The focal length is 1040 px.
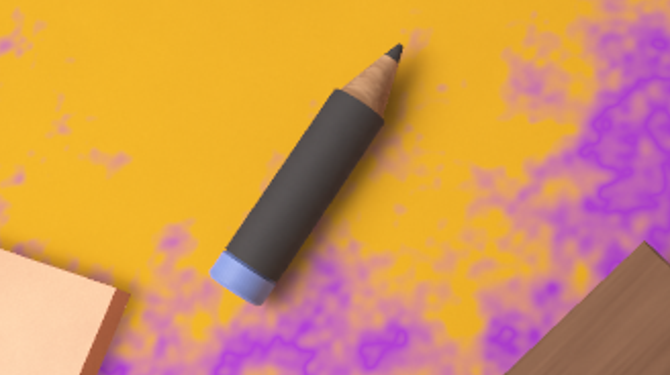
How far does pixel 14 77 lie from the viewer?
1.289ft

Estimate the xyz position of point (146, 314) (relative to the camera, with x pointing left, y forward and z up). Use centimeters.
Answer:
(5.9, 34.1, -4.0)

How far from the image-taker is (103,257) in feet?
1.161

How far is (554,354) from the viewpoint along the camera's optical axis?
26.3 centimetres

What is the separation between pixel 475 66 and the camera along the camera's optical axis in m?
0.327

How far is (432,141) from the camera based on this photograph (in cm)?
32.4

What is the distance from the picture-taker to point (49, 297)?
1.135 ft

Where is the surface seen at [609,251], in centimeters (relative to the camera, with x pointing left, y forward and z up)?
(-7.8, 29.2, -1.8)

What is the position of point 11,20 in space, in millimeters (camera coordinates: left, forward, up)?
(120, 403, 62)

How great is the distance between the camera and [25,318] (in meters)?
0.346

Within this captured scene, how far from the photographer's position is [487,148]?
316 millimetres

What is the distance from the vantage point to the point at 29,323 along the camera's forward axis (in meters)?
0.345
